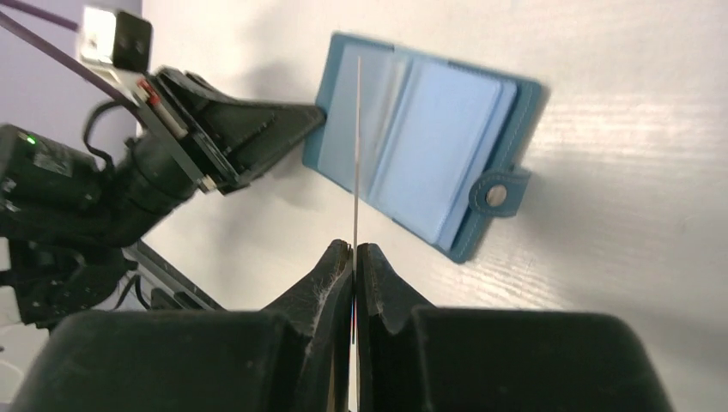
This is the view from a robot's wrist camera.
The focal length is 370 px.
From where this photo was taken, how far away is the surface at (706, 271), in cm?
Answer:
14.3 cm
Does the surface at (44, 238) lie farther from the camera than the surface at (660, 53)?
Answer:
yes
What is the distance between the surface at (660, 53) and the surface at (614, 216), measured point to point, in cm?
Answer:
7.0 cm
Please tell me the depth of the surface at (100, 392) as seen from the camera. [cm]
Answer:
2.9 cm
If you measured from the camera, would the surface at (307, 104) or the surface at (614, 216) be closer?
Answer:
the surface at (614, 216)
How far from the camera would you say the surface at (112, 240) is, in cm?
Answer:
29.5 cm
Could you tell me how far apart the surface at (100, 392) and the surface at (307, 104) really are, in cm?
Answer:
27.2 cm
